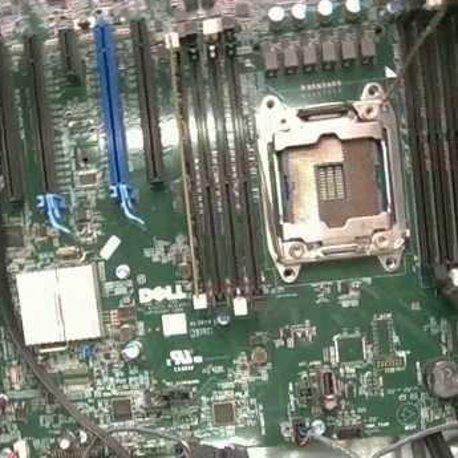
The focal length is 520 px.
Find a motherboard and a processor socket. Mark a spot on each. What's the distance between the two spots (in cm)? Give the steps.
Motherboard: pixel (243, 193), depth: about 29.0 cm
Processor socket: pixel (329, 155), depth: about 28.7 cm
Offset across the image: about 5.1 cm
Depth offset = 29.0 - 28.7 = 0.3 cm
Total distance = sqrt(offset across the image^2 + depth offset^2) = sqrt(5.1^2 + 0.3^2) = 5.1 cm
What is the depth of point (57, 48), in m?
0.30
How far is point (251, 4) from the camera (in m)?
0.29
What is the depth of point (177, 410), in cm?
30.3
